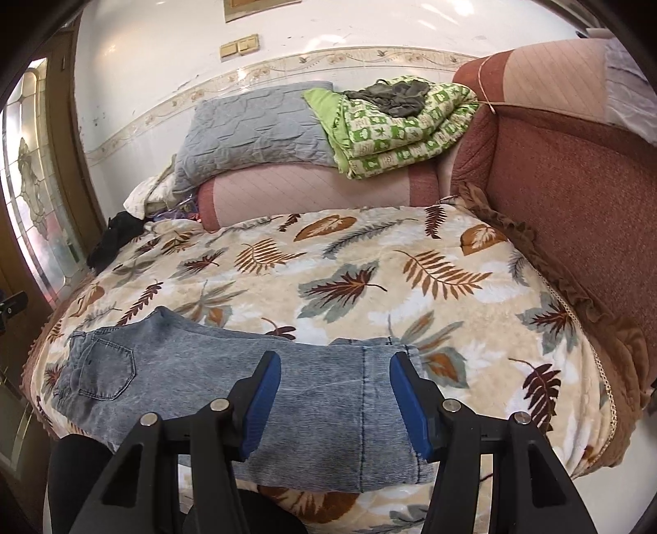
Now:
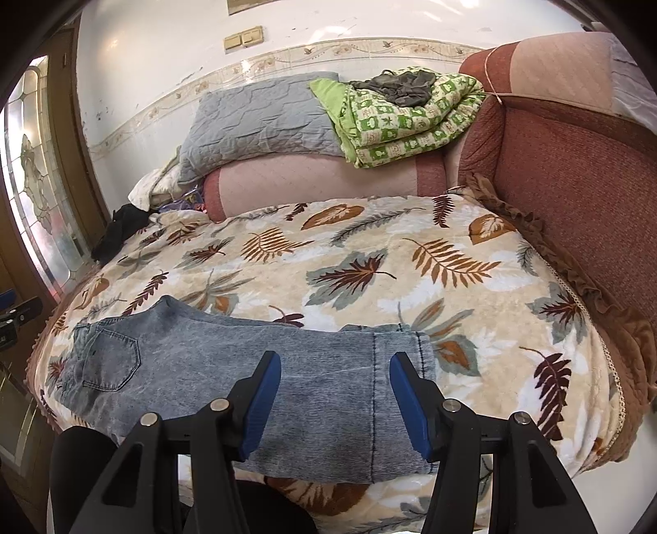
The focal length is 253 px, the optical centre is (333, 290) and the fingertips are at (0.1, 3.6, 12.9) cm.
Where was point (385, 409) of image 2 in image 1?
[374, 421]
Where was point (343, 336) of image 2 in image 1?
[334, 350]
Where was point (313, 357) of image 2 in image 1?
[304, 370]
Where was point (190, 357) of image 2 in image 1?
[184, 369]
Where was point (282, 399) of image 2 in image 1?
[274, 410]
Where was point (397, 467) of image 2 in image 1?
[385, 477]
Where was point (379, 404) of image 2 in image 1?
[368, 417]
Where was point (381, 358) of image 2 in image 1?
[370, 371]
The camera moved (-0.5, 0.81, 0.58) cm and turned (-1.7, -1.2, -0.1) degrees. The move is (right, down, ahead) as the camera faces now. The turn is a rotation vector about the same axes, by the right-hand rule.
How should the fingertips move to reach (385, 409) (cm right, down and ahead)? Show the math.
Same point in image 1: (374, 421)
Lens distortion: too large to triangulate
Estimated depth ≈ 21.6 cm
Right of the camera ≈ 4.9 cm
Down from the camera ≈ 11.3 cm
From the fingertips = (right, down, depth) - fingertips = (4.9, 11.3, 21.6) - (0.1, 3.6, 12.9) = (4.8, 7.7, 8.7) cm
If I closed now, would that point be between the fingertips? no
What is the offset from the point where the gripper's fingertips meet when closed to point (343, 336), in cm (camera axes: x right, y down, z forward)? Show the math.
Same point in image 1: (334, 350)
Lens distortion: small
With the camera's turn undone = (334, 350) rotated by (1.7, 1.2, 0.1) degrees = (339, 342)
Disparity in y = 342 - 336 = 6 px, too small to triangulate
Estimated depth ≈ 27.9 cm
Right of the camera ≈ 1.2 cm
Down from the camera ≈ 5.2 cm
From the fingertips = (right, down, depth) - fingertips = (1.2, 5.2, 27.9) - (0.1, 3.6, 12.9) = (1.1, 1.6, 15.0) cm
If I closed now, would that point be between the fingertips? no
